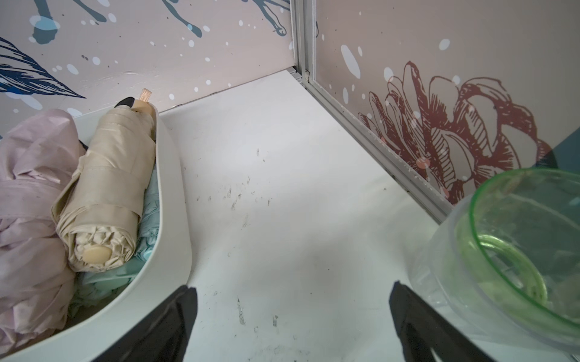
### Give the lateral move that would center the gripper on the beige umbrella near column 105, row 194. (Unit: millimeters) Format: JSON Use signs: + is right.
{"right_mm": -138}

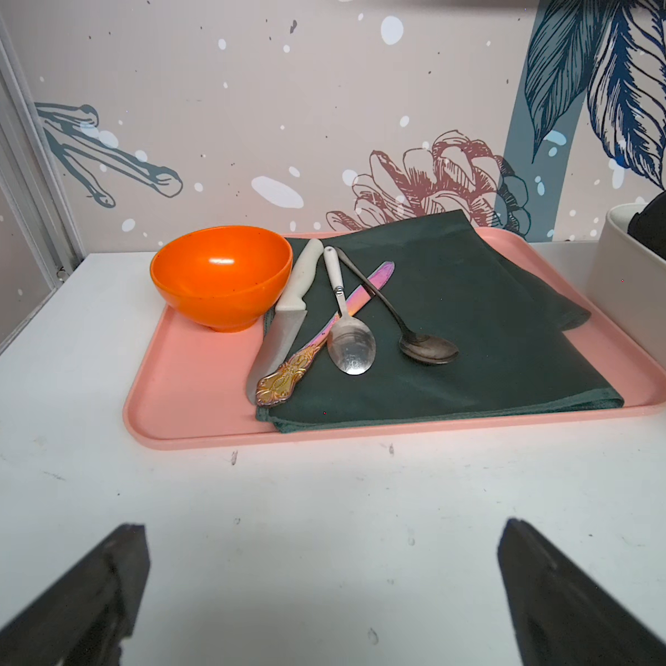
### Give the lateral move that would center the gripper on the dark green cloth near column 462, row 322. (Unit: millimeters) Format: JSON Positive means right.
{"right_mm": 118}

